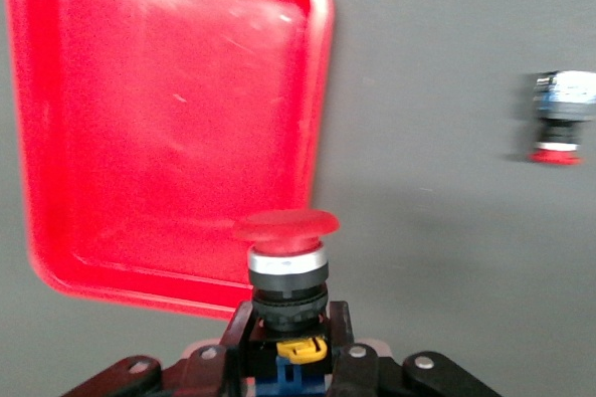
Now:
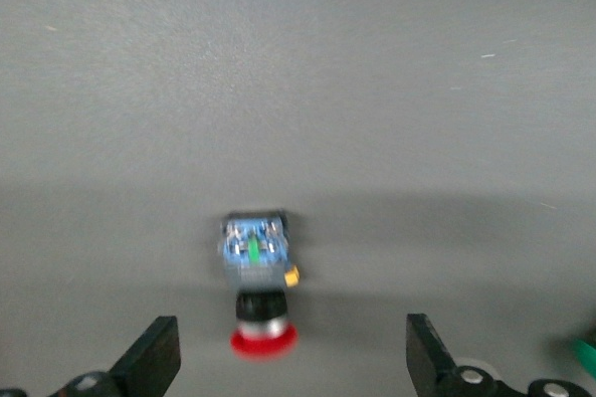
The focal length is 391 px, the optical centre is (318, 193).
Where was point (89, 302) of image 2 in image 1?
[428, 123]
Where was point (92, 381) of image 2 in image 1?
on the gripper
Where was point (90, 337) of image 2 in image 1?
[421, 149]
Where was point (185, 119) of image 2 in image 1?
[534, 0]
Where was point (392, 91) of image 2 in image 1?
out of view
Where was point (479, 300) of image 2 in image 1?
out of view
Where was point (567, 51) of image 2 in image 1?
out of view
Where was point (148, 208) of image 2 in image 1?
[488, 62]
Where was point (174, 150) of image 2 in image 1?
[519, 22]
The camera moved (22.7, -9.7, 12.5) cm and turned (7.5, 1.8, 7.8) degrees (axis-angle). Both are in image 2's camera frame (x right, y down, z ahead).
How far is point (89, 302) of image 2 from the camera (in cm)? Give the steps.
Match in image 1: (428, 123)
Lens distortion: small
With the camera's turn undone = (428, 123) rotated by (-7.5, -1.8, -7.8) degrees = (406, 162)
Shift in x = 406 - 89 = 317 px
Pixels from centre = 406 - 318 = 88 px
Depth = (focal length * move right - pixels from centre * move ahead) / shift = (391 * 22.7 - 88 * 12.5) / 317 = (8875.7 - 1100) / 317 = 7775.7 / 317 = 24.5 cm
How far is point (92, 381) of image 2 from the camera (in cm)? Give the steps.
Match in image 1: it moves with the camera, so can't triangulate
Depth by eye: about 10.6 cm
